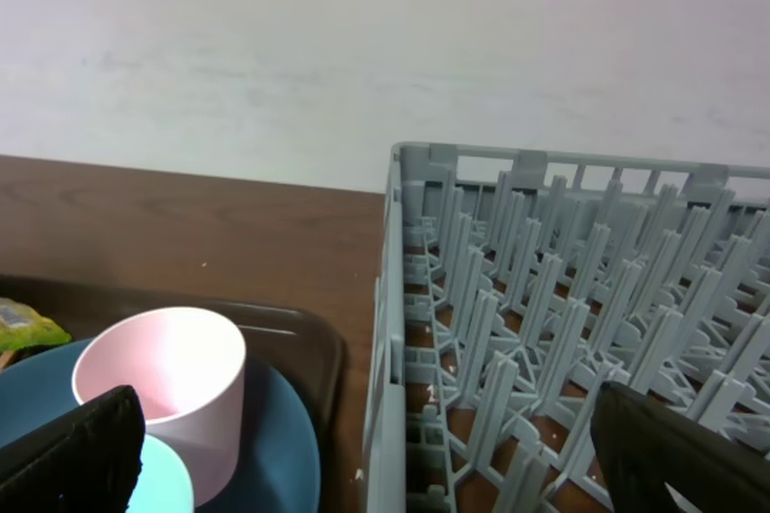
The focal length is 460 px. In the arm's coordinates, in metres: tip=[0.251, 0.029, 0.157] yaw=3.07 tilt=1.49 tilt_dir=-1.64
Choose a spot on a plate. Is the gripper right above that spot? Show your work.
Plate: at (23, 398)
Going straight down, the gripper lands: below the image
Offset right in the image ~ -0.181 m
Offset up in the image ~ 0.113 m
Image right, in the arm's axes = (cos(yaw), sin(yaw)) = (cos(3.07), sin(3.07)) = (-0.997, 0.072)
Image up, in the arm's axes = (-sin(yaw), cos(yaw)) = (-0.072, -0.997)
Move = offset right * image right + offset up * image up = -0.181 * (-0.997, 0.072) + 0.113 * (-0.072, -0.997) = (0.172, -0.126) m
New position = tip + move = (0.251, 0.029) + (0.172, -0.126) = (0.423, -0.097) m
Length of the move = sqrt(0.172**2 + (-0.126)**2) = 0.213 m
Lined up (within 0.02 m)? 0.213 >= 0.02, so no
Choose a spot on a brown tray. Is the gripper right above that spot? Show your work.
Brown tray: at (293, 339)
Going straight down, the gripper lands: below the image
Offset right in the image ~ -0.046 m
Offset up in the image ~ 0.214 m
Image right, in the arm's axes = (cos(yaw), sin(yaw)) = (cos(3.07), sin(3.07)) = (-0.997, 0.072)
Image up, in the arm's axes = (-sin(yaw), cos(yaw)) = (-0.072, -0.997)
Move = offset right * image right + offset up * image up = -0.046 * (-0.997, 0.072) + 0.214 * (-0.072, -0.997) = (0.030, -0.217) m
New position = tip + move = (0.251, 0.029) + (0.030, -0.217) = (0.281, -0.188) m
Length of the move = sqrt(0.030**2 + (-0.217)**2) = 0.219 m
Lined up (within 0.02 m)? 0.219 >= 0.02, so no
